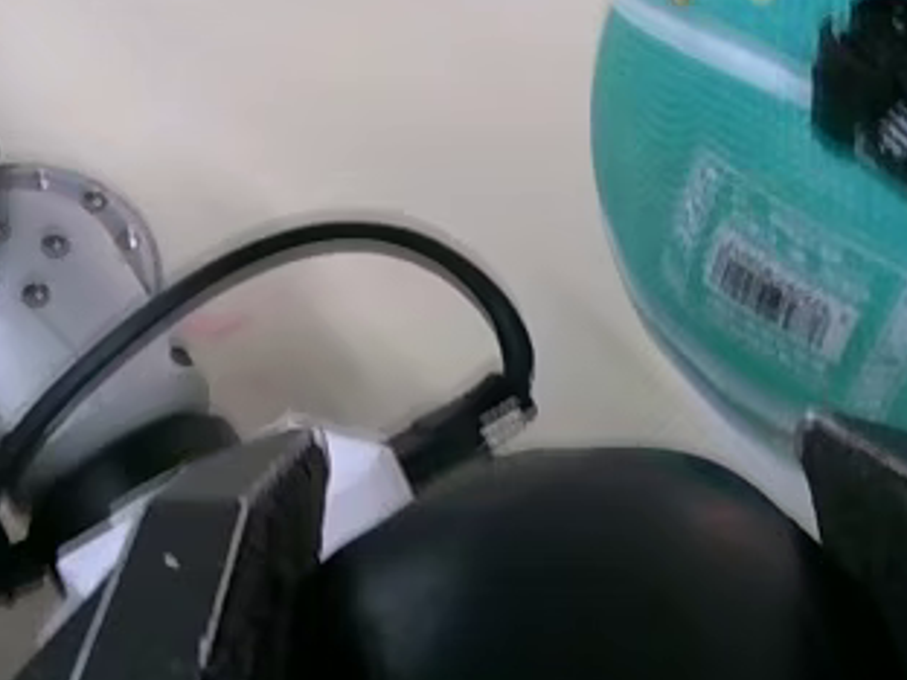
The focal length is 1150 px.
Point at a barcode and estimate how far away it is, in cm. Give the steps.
Position in the image: (751, 283)
Endpoints: (714, 262), (848, 339)
Apparent size = sqrt((848 - 714)^2 + (339 - 262)^2) = 155 px
True size: about 3.2 cm
Depth = focal length * true size / apparent size = 1150 * 3.2 / 155 = 23.7 cm
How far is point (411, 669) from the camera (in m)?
0.076
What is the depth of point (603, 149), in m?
0.266
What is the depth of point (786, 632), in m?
0.078
